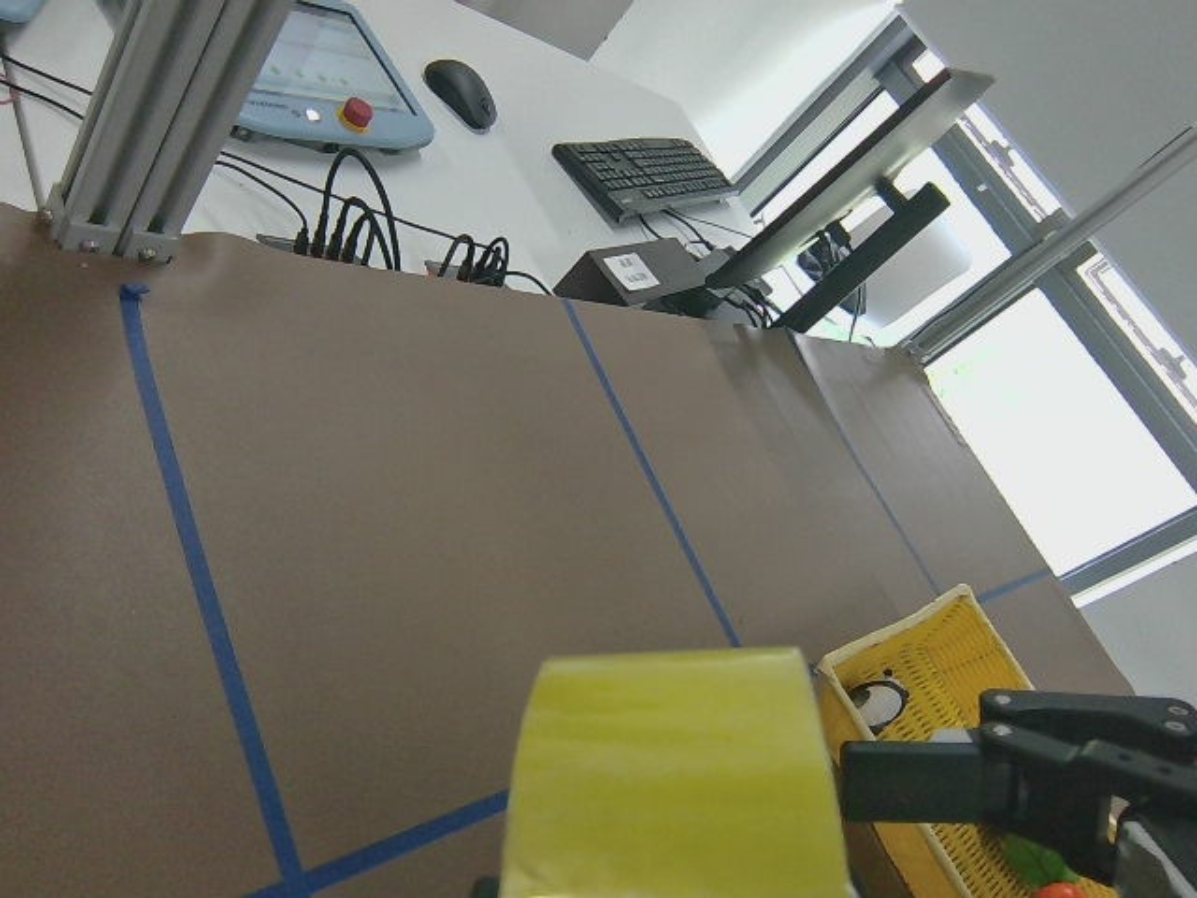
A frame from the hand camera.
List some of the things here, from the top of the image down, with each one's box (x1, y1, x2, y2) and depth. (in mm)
- black computer mouse: [423, 60, 498, 133], 1107 mm
- black keyboard: [552, 138, 737, 223], 1283 mm
- black box: [554, 238, 705, 311], 1102 mm
- yellow plastic basket: [819, 586, 1032, 898], 851 mm

